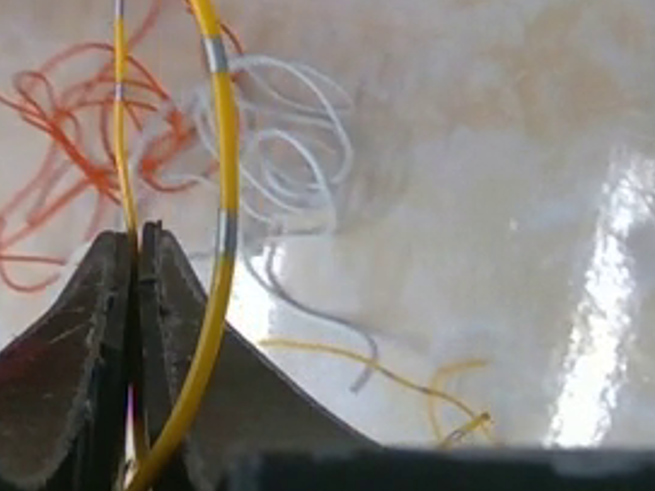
Q: Is the point at (383,76) more distant from the camera than 6 in? (Y/N)
A: Y
Q: Checking: how far is the point at (8,81) from my camera right now in inches?
A: Somewhere near 16.3 in.
Q: Please report the distance between the lens and the point at (436,15). [inches]
A: That's 12.7 in.
Q: Is it more than 6 in from the camera to the point at (472,124)? (Y/N)
A: Y
Q: How far is the point at (465,436) from where the picture was taken in inches?
A: Depth: 12.7 in.
Q: So how far is the point at (506,412) from the point at (8,81) in inches?
A: 10.0 in or so.
